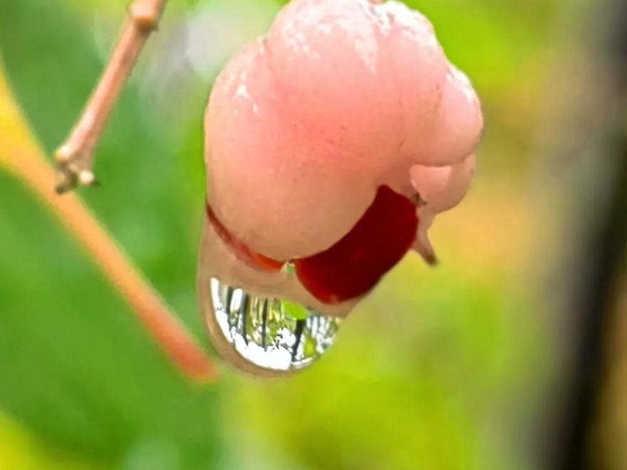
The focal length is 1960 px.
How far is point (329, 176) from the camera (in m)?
0.073
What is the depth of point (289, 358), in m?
0.076
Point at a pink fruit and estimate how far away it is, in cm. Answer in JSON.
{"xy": [336, 147], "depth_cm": 7.3}
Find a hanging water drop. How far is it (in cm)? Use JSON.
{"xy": [260, 308], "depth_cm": 7.7}
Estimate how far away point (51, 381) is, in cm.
11.5
